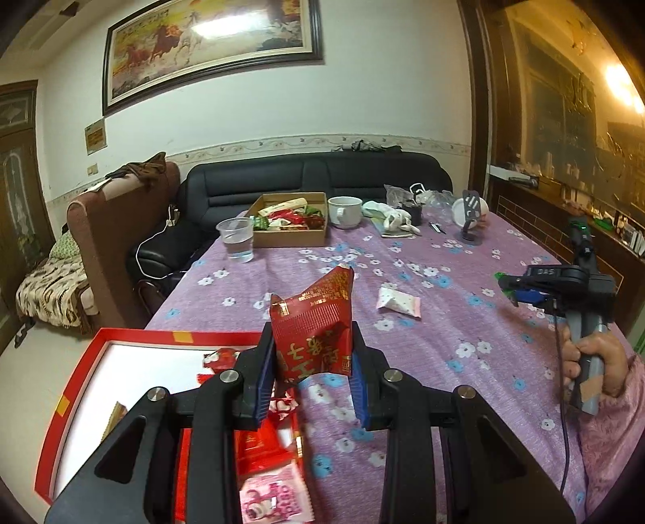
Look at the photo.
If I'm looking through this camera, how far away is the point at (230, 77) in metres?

1.33 m.

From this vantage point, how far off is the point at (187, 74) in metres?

1.26 m.

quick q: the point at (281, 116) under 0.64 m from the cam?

No.

